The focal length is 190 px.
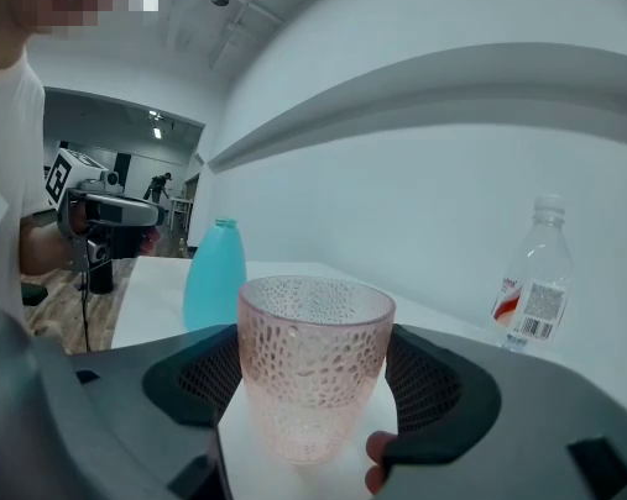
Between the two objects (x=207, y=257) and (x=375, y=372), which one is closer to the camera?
(x=375, y=372)

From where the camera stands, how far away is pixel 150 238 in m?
0.21

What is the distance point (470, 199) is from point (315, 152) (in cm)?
76.9

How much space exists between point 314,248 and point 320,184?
0.32 meters

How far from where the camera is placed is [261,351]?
64mm

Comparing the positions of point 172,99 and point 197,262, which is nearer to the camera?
point 197,262

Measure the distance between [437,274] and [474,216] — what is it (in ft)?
0.66

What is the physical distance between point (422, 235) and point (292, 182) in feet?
2.62

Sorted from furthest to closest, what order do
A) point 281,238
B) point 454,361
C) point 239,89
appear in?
1. point 239,89
2. point 281,238
3. point 454,361

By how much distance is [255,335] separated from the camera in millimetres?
66

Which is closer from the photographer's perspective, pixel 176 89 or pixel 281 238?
pixel 281 238

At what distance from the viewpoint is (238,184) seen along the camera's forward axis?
1.80m

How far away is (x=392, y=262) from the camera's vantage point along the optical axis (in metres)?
0.61

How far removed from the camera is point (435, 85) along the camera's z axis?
0.45 metres

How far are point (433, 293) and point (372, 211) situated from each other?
0.35 m

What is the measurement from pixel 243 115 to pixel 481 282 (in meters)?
2.11

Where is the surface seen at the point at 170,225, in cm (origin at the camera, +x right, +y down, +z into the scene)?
(-358.8, -56.8, 398.0)

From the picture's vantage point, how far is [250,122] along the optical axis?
1286mm

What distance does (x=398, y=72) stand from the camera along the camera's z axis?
44.5cm

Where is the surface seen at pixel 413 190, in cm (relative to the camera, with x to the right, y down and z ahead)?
(33.3, -19.4, 55.5)

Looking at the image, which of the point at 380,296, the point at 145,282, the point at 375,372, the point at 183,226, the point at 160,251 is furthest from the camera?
the point at 183,226

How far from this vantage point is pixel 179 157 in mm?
4462

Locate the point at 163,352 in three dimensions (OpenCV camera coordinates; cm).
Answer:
(-5.1, 3.6, 5.0)
